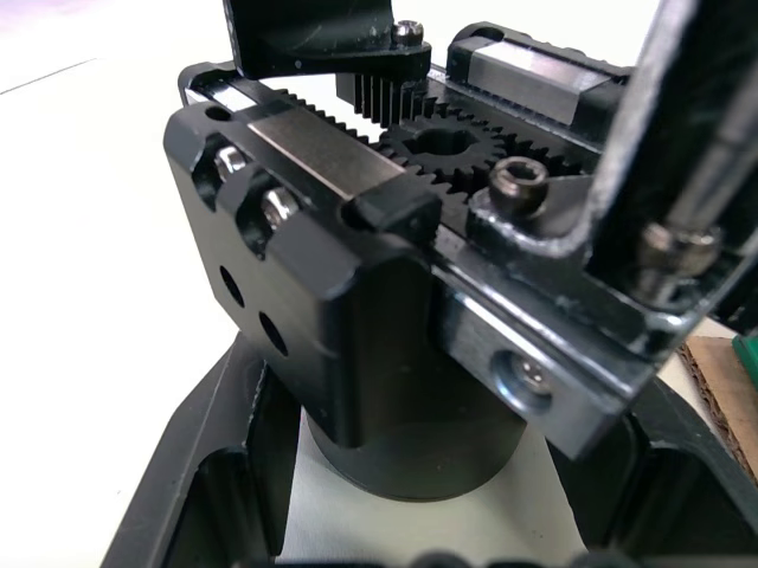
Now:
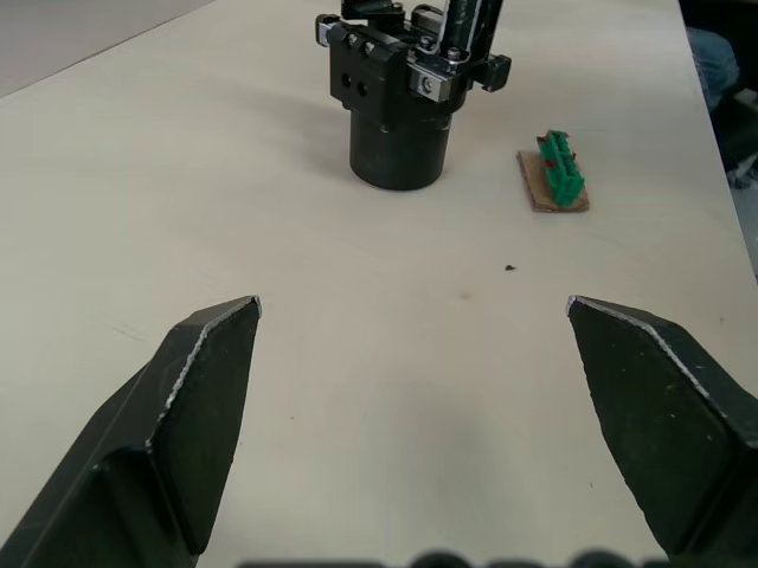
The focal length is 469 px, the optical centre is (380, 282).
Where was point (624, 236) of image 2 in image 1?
out of view
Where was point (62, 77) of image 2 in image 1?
out of view
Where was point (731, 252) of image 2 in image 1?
out of view
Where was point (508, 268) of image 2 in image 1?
out of view
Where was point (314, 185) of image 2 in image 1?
hidden
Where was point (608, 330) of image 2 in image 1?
on the gripper
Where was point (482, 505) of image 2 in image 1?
out of view
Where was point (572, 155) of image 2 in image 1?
out of view
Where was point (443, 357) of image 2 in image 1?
out of view
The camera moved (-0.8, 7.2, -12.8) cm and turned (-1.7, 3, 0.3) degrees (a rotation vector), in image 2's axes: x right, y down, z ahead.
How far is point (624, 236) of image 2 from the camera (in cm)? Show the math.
In image 1: out of view, so can't triangulate
Depth ≈ 21.3 cm
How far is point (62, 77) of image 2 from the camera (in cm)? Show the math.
In image 1: out of view, so can't triangulate
Depth ≈ 28.1 cm
